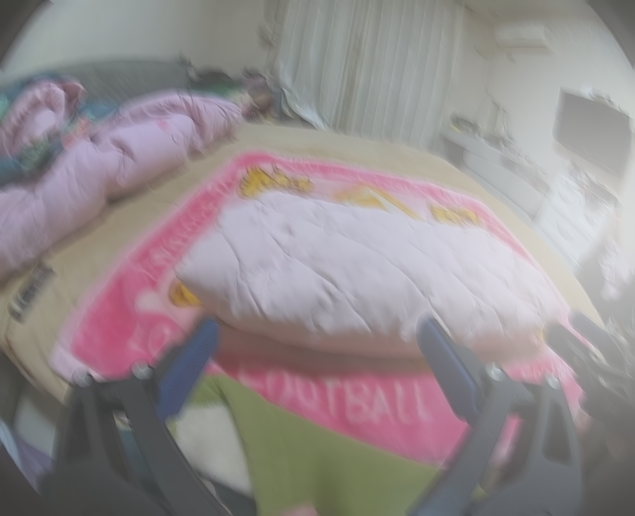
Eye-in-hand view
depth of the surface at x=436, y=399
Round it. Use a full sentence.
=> The surface at x=436, y=399 sits 9in from the camera.
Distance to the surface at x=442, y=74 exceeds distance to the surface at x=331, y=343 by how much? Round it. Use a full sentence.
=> Relative to the surface at x=331, y=343, the surface at x=442, y=74 is further back by 72in.
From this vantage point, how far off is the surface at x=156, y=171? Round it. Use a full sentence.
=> The camera is separated from the surface at x=156, y=171 by 24in.
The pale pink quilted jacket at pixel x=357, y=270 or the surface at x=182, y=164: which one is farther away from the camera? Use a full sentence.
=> Between the pale pink quilted jacket at pixel x=357, y=270 and the surface at x=182, y=164, the greater distance from the camera belongs to the surface at x=182, y=164.
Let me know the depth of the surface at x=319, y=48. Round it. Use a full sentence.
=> The camera is separated from the surface at x=319, y=48 by 78in.
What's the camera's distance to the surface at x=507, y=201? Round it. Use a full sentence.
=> Seen from the camera, the surface at x=507, y=201 lies at a depth of 60in.
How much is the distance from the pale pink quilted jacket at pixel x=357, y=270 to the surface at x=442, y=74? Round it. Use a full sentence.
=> As the crow flies, the pale pink quilted jacket at pixel x=357, y=270 to the surface at x=442, y=74 is 126in.
